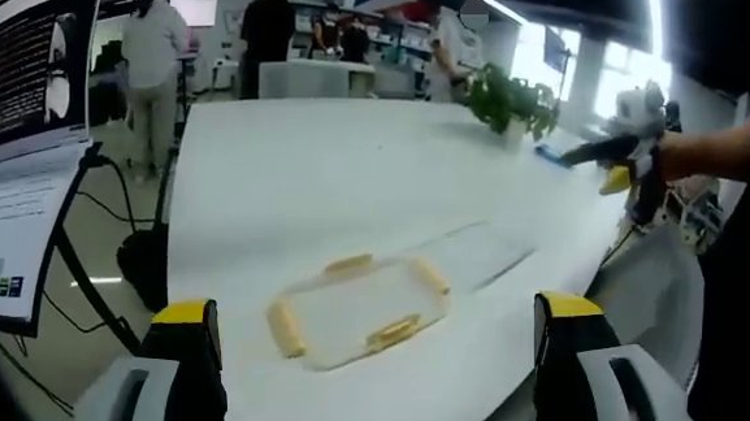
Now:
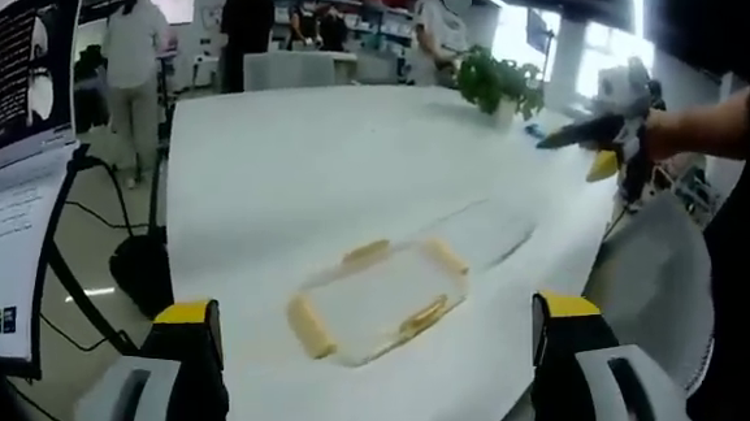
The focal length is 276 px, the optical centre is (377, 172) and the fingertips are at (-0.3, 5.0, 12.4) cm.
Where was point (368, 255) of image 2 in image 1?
[350, 268]
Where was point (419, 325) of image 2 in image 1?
[388, 339]
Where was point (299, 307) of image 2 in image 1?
[278, 311]
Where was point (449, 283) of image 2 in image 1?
[427, 302]
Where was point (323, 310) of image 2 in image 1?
[301, 316]
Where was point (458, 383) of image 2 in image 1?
[421, 399]
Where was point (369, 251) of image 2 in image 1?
[351, 264]
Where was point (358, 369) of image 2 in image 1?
[325, 374]
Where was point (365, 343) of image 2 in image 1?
[336, 351]
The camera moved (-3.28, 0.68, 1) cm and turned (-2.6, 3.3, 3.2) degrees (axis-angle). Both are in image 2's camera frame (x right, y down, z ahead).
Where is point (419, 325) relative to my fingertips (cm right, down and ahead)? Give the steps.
Same point in image 1: (388, 339)
Lens distortion: noticeable, but triangulation still works here
Corrected for the turn = (388, 339) rotated by (2.6, -3.3, -3.2) degrees = (381, 322)
Parallax in x = 381 - 419 = -38 px
Pixels from centre = 381 - 377 = 4 px
Depth = (focal length · move right - pixels from centre · move ahead) / parallax = (276 · (-3.28) - 4 · 1) / (-38) = (-905.28 - 4) / (-38) = -909.28 / (-38) = 23.9 cm
Right of the camera ≈ 4.1 cm
Down from the camera ≈ 15.1 cm
From the fingertips = (right, down, depth) - fingertips = (4.1, 15.1, 23.9) - (-0.3, 5.0, 12.4) = (4.4, 10.1, 11.5) cm
Is that point where the fingertips would close? no
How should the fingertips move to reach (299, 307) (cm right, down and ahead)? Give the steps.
Same point in image 1: (278, 311)
Lens distortion: too large to triangulate
Estimated depth ≈ 24.1 cm
Right of the camera ≈ -7.7 cm
Down from the camera ≈ 13.3 cm
From the fingertips = (right, down, depth) - fingertips = (-7.7, 13.3, 24.1) - (-0.3, 5.0, 12.4) = (-7.4, 8.3, 11.7) cm
Is that point where the fingertips would close? no
